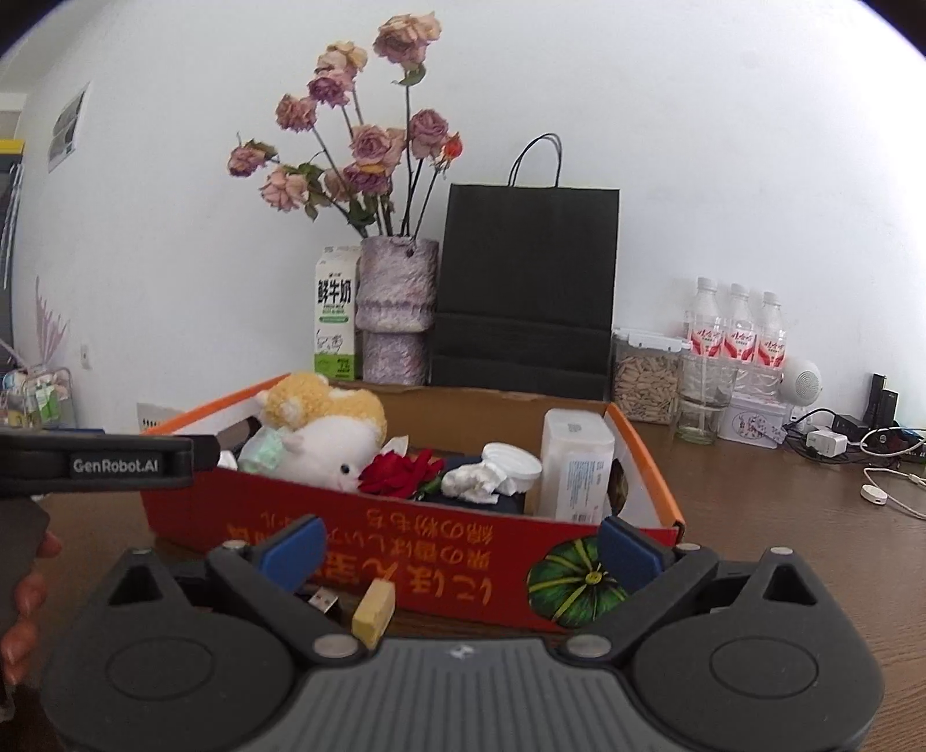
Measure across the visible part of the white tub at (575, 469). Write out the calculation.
Physical size: about 4.1 cm
Edges: (542, 463), (610, 469)
Size in the image = sqrt((610 - 542)^2 + (469 - 463)^2) = 68 px
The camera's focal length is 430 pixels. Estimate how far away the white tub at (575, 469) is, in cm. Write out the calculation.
Distance = focal length * physical size / size in the image = 430 * 4.1 / 68 = 25.9 cm
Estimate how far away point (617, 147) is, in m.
0.568
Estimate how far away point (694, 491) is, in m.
0.369
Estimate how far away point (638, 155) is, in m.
0.562
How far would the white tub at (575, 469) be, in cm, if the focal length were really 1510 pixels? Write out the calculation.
Distance = focal length * physical size / size in the image = 1510 * 4.1 / 68 = 91.0 cm
